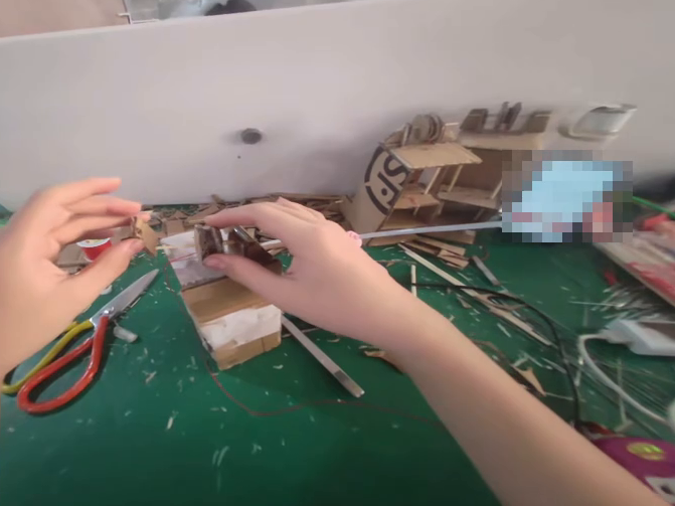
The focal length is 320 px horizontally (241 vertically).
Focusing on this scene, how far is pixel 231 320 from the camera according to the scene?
0.897 feet

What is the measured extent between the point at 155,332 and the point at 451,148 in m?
0.47

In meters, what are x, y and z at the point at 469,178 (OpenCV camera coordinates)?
(0.190, -0.154, 0.566)

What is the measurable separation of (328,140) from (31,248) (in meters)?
0.47

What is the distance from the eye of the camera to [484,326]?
0.47 m

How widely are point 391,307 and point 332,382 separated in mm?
226

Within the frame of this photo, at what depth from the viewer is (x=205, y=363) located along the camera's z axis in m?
0.36

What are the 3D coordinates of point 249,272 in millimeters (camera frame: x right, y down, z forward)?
(-51, 16, 187)

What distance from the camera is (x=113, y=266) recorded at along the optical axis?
0.15 metres

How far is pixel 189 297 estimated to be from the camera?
0.21 m

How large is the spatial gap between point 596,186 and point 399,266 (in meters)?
0.38

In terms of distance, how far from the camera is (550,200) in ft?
2.08

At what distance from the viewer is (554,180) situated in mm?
630

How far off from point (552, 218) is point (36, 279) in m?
0.70

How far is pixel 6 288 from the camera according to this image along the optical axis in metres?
0.11

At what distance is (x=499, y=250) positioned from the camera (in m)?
0.59

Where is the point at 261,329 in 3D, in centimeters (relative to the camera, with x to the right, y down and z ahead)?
(-7.3, 9.9, 32.0)
